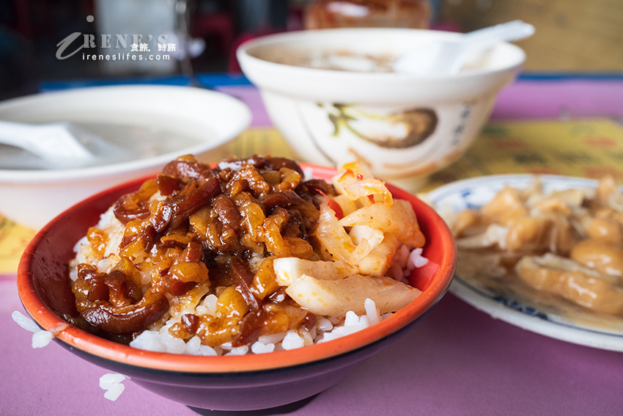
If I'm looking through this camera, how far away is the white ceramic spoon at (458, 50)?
33.8 cm

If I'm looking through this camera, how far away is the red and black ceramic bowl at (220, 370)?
17.7 cm

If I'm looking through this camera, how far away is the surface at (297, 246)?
20.7 cm

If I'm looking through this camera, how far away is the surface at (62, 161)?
29.0 cm

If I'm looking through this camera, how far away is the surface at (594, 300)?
23.8 cm

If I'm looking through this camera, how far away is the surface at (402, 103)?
29.0 cm

